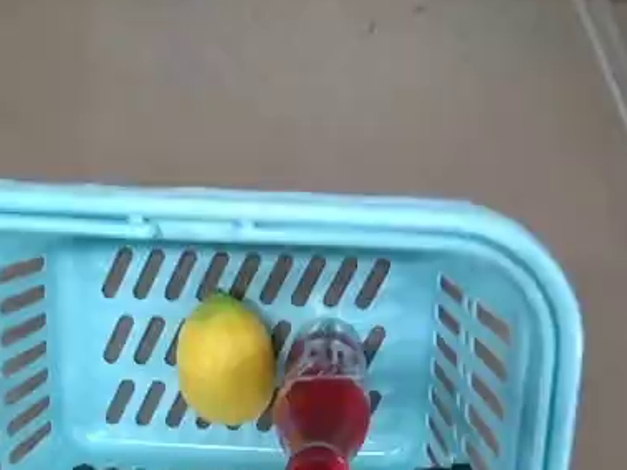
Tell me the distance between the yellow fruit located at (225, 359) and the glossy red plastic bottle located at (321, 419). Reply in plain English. Taking depth into account, the yellow fruit located at (225, 359) and the glossy red plastic bottle located at (321, 419) are 11.1cm apart.
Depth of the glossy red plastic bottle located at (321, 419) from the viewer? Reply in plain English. The distance from the camera to the glossy red plastic bottle located at (321, 419) is 29.4cm.
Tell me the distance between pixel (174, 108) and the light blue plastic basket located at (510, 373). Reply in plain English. The vector from pixel (174, 108) to the light blue plastic basket located at (510, 373) has a length of 27.1cm.
